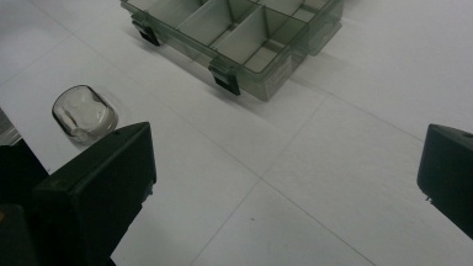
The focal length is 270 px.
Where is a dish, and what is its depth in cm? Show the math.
Position in the image: (85, 115)
Edge pixels: (67, 133), (101, 98)
Size in pixels = √((101 − 67)² + (133 − 98)²) = 49 px
Physical size ≈ 4.0 cm
Distance = focal length × physical size ÷ size in pixels = 270 × 4.0 ÷ 49 = 22.0 cm
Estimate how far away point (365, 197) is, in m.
0.182
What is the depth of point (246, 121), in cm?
22.6
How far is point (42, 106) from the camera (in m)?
0.271
